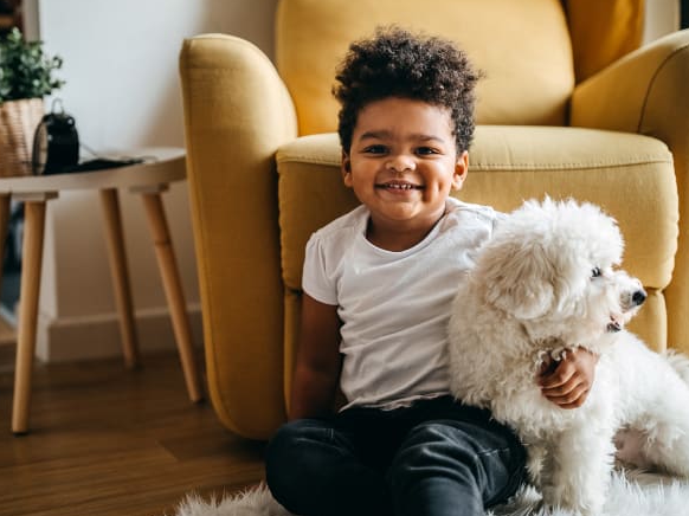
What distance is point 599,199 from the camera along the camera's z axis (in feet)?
4.47

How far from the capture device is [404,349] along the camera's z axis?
1.18 m

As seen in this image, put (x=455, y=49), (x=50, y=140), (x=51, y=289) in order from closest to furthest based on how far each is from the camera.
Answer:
(x=455, y=49) < (x=50, y=140) < (x=51, y=289)

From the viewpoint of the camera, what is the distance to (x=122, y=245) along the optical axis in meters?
2.07

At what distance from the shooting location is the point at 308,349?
1288 mm

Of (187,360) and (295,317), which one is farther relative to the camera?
(187,360)

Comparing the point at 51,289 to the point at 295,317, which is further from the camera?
the point at 51,289

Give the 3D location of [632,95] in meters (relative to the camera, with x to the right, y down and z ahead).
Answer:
(0.54, -0.30, 1.56)

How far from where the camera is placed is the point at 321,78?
192 cm

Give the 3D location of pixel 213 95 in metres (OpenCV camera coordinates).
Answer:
(-0.21, -0.27, 1.37)

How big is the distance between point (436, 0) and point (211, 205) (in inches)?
37.0

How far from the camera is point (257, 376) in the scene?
1422mm

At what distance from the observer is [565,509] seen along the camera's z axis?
1.09 meters

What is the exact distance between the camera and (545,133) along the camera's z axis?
146 centimetres

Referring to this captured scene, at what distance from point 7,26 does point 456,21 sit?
2094 mm

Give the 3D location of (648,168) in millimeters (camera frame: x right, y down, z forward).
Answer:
(500, -147, 1371)

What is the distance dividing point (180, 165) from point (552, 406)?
3.10 ft

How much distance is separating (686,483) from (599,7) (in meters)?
1.29

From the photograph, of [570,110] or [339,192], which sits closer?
[339,192]

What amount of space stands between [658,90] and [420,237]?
0.57 meters

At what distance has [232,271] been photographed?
140cm

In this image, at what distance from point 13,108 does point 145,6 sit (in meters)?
0.60

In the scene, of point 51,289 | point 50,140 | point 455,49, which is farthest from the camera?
point 51,289
